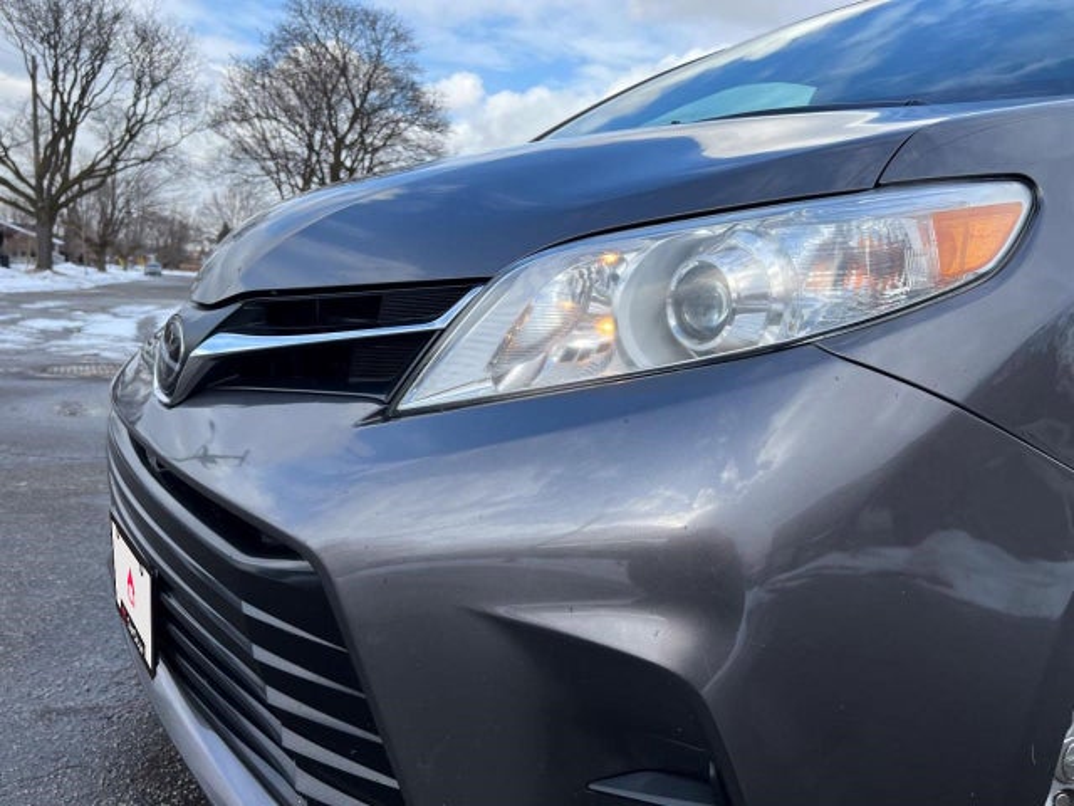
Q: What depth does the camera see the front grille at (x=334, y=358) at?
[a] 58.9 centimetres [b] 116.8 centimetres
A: [b] 116.8 centimetres
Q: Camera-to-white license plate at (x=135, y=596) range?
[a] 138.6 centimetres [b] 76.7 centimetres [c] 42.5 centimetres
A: [a] 138.6 centimetres
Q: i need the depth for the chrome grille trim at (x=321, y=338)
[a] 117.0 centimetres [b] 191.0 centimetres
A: [a] 117.0 centimetres
